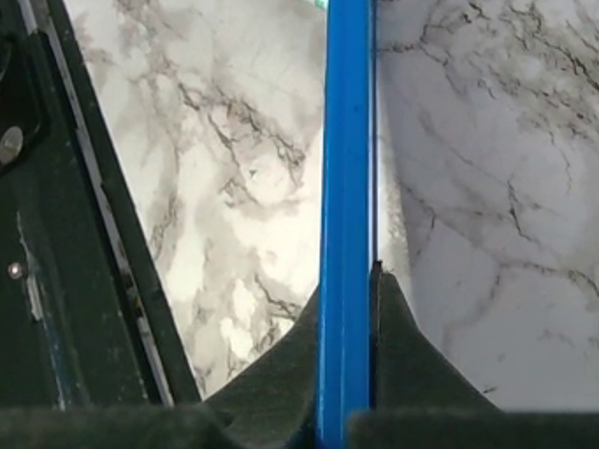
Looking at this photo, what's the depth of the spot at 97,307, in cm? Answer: 44.2 centimetres
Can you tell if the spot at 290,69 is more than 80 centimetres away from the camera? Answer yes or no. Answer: No
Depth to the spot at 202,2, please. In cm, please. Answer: 45.5 centimetres
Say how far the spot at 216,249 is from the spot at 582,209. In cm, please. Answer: 20.4 centimetres
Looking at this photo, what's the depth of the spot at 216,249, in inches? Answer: 15.5 inches
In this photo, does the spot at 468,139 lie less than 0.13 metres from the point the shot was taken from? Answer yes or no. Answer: No
